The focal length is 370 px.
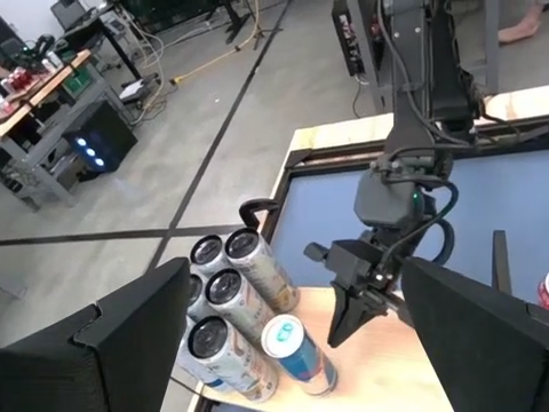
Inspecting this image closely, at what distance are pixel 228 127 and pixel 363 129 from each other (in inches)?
91.88

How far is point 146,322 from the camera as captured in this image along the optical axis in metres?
0.075

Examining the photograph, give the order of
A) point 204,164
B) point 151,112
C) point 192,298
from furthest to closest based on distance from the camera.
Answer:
point 151,112 → point 204,164 → point 192,298

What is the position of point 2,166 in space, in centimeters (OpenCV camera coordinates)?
(-256.4, -37.3, 336.7)

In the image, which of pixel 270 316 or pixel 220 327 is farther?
pixel 270 316

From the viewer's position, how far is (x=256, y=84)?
3562 mm

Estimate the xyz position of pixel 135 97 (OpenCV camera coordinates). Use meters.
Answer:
(-1.665, -1.291, 4.359)

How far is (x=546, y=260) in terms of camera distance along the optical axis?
0.542 m

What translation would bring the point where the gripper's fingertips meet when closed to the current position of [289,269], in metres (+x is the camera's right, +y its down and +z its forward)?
(0.023, 0.105, 0.625)

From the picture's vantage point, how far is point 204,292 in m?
0.497

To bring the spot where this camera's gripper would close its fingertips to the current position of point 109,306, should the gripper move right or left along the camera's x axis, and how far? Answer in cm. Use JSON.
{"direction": "left", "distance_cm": 3.9}

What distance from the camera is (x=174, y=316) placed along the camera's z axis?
91mm

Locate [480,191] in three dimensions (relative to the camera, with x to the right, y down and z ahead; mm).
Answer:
(367, -25, 671)

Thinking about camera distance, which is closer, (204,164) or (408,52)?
(408,52)

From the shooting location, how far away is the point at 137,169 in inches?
129.39

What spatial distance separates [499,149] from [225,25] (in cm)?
511.4

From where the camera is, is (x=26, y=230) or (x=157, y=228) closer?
(x=157, y=228)

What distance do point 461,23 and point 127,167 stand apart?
2943 mm

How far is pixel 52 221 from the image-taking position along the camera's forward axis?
3.286m

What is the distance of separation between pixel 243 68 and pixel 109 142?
1595mm

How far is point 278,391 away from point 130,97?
4.445m

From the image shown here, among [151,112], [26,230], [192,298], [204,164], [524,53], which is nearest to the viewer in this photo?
[192,298]

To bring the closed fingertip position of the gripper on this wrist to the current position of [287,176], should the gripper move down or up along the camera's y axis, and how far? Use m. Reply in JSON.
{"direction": "up", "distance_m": 0.093}

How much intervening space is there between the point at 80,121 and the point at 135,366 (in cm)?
375.7

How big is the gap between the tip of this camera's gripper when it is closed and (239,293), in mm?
374

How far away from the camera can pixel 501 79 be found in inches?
82.55

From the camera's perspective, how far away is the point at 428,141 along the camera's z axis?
1.413 ft
